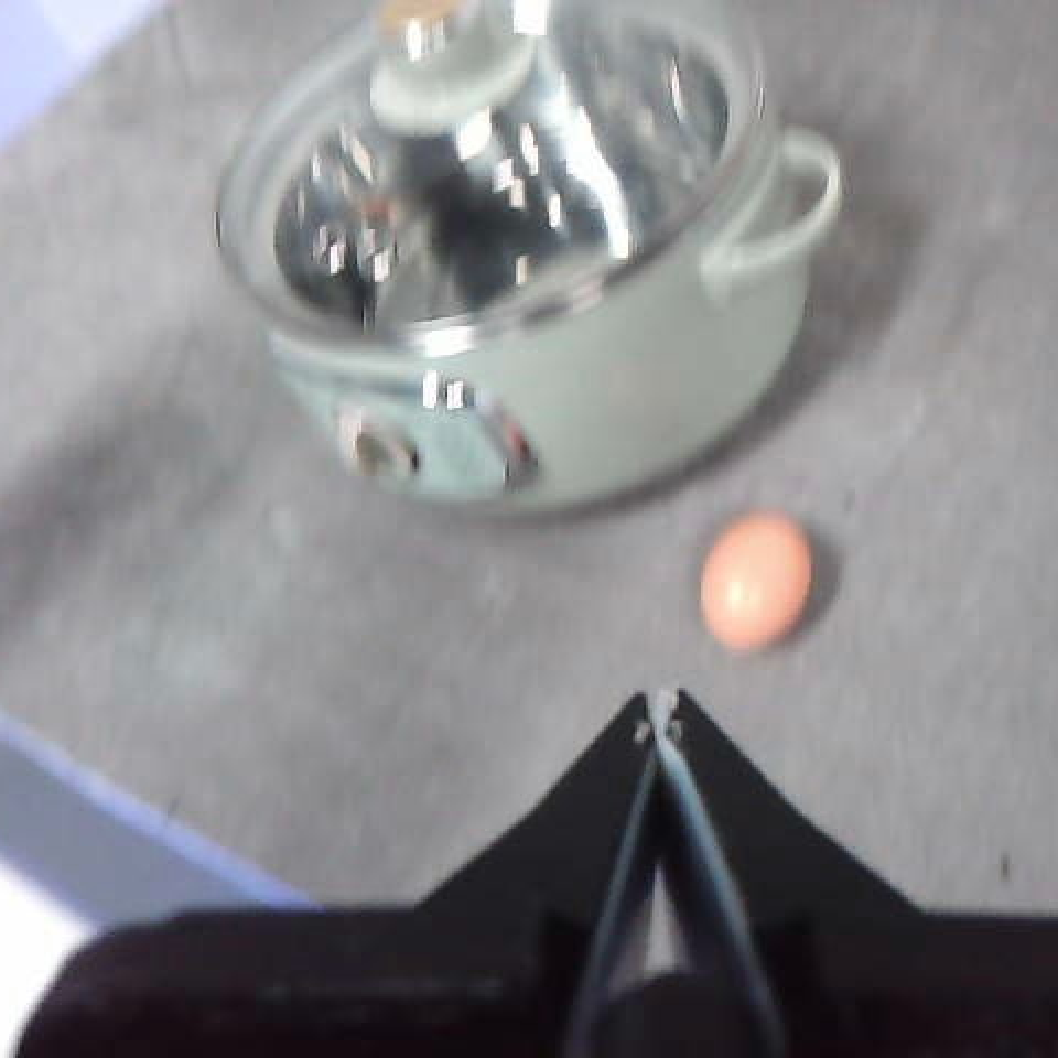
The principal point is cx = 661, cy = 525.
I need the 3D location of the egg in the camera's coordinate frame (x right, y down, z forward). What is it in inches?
(1.5, 0.7, 15.5)

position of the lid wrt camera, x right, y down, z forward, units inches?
(-5.5, -7.0, 19.3)

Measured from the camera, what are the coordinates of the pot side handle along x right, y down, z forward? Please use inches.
(1.1, -3.8, 14.5)

